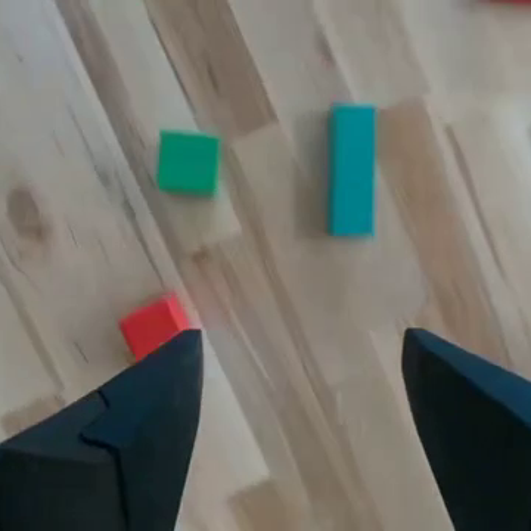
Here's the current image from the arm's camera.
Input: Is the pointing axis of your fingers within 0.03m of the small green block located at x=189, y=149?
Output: No.
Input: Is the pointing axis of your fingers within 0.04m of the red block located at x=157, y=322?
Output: No.
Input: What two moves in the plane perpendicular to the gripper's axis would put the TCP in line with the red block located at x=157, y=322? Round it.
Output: 7cm left, then 6cm down.
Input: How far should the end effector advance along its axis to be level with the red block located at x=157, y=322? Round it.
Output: 13cm.
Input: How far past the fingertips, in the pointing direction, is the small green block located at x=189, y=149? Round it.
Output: Roughly 15cm.
